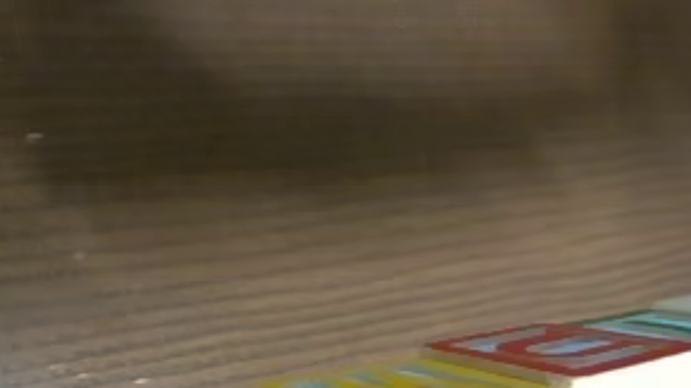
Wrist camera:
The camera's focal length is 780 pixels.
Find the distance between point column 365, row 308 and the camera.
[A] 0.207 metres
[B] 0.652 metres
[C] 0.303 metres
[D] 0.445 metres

[A]

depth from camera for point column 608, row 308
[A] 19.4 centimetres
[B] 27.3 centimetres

[B]

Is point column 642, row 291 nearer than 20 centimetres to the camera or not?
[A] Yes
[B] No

[B]

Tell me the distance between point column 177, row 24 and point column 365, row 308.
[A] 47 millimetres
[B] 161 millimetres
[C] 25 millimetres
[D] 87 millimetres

[D]

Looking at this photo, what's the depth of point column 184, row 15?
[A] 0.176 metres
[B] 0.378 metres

[A]

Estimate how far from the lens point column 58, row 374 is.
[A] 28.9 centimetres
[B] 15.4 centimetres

[B]

